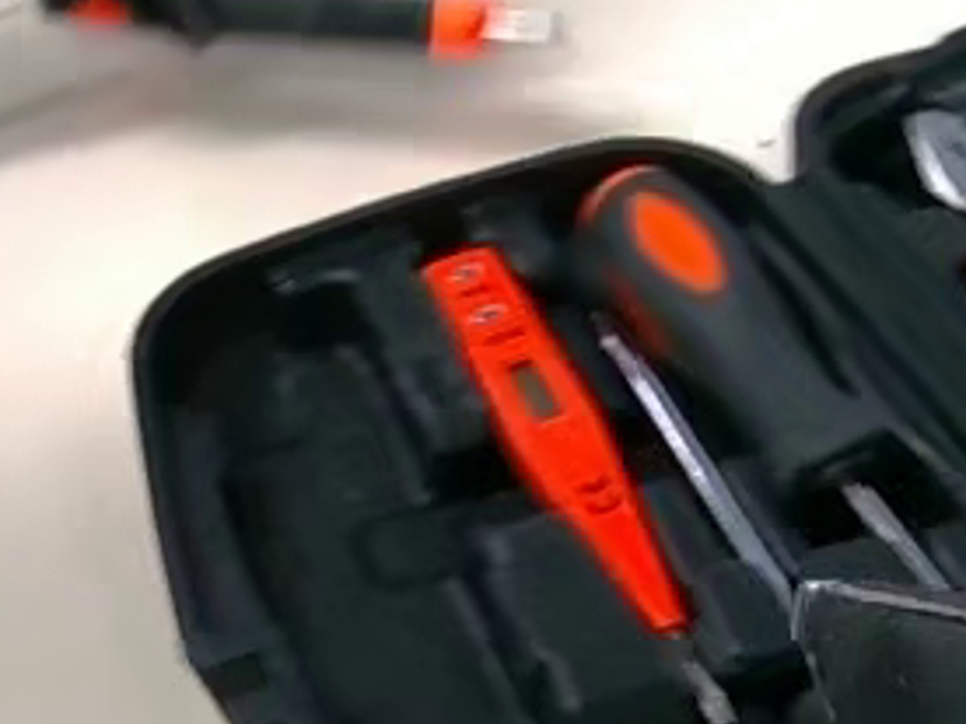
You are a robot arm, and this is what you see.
To grasp the screwdriver at <554, 428>, the gripper must open about 0.7 inches.
Along the camera's viewing axis, the screwdriver at <554, 428> is 10.3 inches out.
